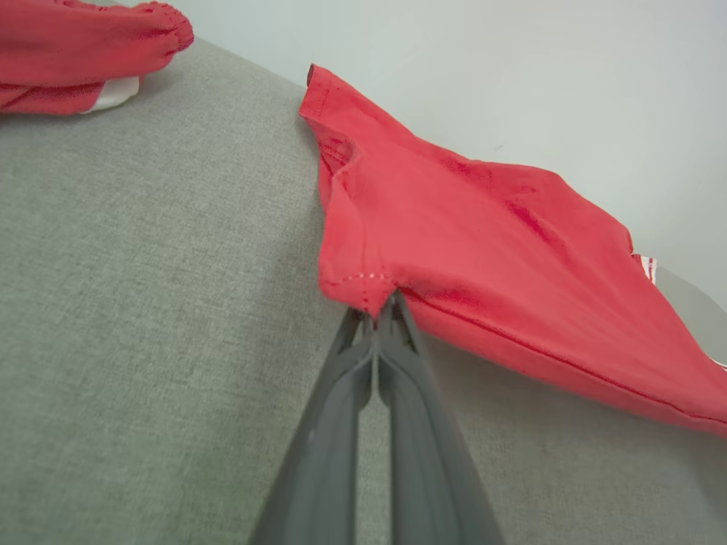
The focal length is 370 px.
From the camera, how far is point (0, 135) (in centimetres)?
15.6

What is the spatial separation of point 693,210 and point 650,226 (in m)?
0.073

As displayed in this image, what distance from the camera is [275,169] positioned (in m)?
0.223

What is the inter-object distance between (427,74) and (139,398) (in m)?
0.498

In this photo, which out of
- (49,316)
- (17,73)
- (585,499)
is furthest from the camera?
(585,499)

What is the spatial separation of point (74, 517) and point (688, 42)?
2.354ft

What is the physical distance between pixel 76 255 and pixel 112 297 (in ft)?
0.076

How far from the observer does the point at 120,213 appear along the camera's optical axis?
0.159 meters

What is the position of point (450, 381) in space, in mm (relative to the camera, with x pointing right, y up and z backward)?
(43, -54, -183)

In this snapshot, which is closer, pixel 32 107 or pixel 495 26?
pixel 32 107

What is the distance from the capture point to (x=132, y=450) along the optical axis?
0.382 feet

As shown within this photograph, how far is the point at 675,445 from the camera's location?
0.783 feet

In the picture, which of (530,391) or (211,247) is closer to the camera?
(211,247)

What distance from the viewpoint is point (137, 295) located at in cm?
14.2

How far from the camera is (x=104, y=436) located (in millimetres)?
115

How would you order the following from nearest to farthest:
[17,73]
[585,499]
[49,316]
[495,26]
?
[49,316]
[17,73]
[585,499]
[495,26]

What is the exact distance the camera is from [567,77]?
481 millimetres

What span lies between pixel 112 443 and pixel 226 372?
0.132ft

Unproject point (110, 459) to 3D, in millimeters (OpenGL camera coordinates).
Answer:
(-78, -58, -113)

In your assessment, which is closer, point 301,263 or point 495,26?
point 301,263

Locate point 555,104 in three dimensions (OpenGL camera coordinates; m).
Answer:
(0.271, 0.237, -0.507)

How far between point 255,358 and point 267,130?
0.545ft

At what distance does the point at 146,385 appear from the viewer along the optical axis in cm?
12.7
